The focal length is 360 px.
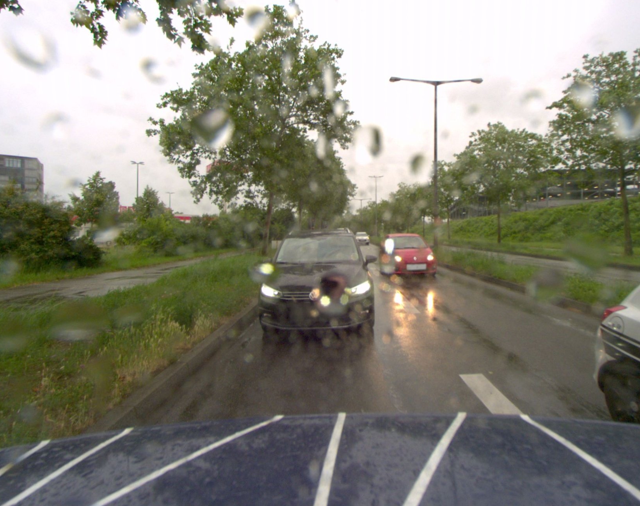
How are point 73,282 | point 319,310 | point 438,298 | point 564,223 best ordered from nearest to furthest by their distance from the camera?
point 319,310 → point 438,298 → point 73,282 → point 564,223

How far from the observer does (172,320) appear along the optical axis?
6208 millimetres

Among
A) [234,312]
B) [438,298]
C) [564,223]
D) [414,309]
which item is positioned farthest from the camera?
[564,223]

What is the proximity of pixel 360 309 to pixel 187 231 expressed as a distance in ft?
77.8

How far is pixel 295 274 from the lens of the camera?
5699 mm

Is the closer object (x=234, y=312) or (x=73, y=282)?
(x=234, y=312)

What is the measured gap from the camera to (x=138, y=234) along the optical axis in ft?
74.5

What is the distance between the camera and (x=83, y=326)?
5.94 meters

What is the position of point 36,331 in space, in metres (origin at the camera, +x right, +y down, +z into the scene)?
(-3.70, 1.02, 4.99)

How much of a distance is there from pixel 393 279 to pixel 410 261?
86 cm

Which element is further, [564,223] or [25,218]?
[564,223]

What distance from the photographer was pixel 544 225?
48.1 meters

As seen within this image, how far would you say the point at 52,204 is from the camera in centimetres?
1437

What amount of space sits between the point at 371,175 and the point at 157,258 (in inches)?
1510

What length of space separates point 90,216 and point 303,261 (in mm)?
26701

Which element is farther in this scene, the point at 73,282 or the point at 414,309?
the point at 73,282

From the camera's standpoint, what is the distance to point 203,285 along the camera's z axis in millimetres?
10582

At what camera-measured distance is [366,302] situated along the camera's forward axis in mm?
5230

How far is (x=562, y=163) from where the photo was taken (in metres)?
21.1

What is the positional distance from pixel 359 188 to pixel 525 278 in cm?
3887

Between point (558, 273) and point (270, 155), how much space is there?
1035 centimetres

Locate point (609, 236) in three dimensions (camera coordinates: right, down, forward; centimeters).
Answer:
(2898, -165, 3353)

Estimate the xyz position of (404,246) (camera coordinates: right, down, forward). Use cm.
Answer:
(356, -28, 1454)
